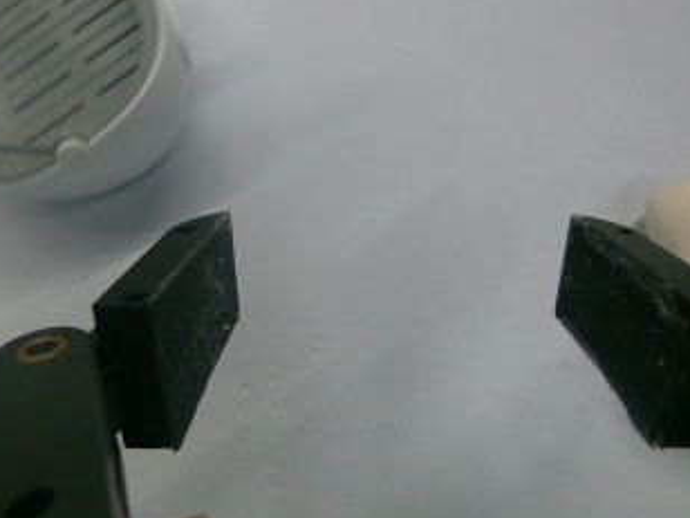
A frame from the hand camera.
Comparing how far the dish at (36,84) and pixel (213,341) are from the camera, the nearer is pixel (213,341).
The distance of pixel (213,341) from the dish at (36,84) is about 14.3cm.
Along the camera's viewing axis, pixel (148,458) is 15.7cm out.
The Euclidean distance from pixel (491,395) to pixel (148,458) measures 11.5cm.
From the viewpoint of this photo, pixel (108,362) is 7.6cm away.
